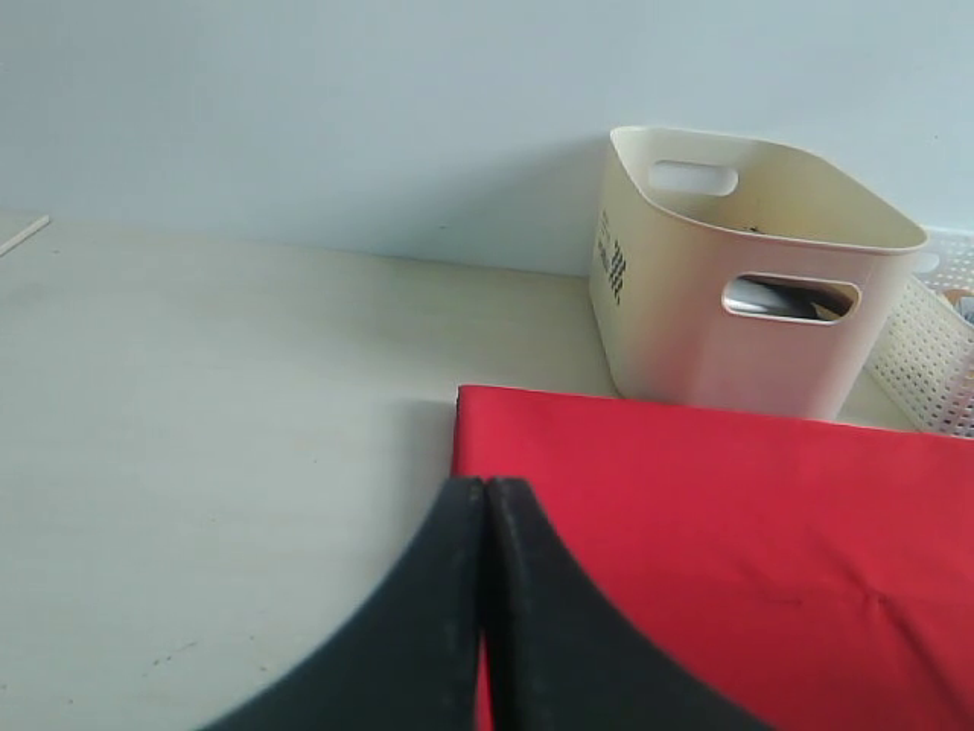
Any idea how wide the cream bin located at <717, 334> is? Approximately 8.9 in.
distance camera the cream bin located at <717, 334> Approximately 18.2 in.
